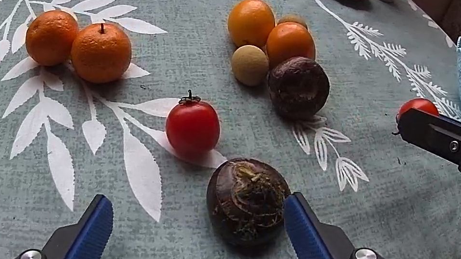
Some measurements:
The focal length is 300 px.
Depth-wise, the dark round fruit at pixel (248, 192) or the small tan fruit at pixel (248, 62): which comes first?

the dark round fruit

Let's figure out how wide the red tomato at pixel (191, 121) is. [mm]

29 millimeters

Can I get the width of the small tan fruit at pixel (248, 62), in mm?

25 millimeters

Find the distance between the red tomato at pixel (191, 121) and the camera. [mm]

148 millimeters

